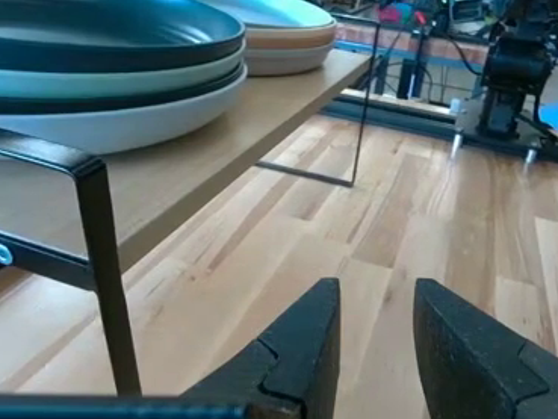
**Question:** how far till the fingertips are even with the top plate near (266, 8)
[cm]
**Answer:** 41.0

**Question:** Would lining up on the top plate near (266, 8) mean heading right? Return a boolean.
**Answer:** false

**Question:** Check the wrist cam and decide if the hand goes up or down to aim at the white plate near (102, 133).
**Answer:** up

**Question:** Approach-axis distance from fingertips to the white plate near (102, 133), please. [cm]
**Answer:** 9.0

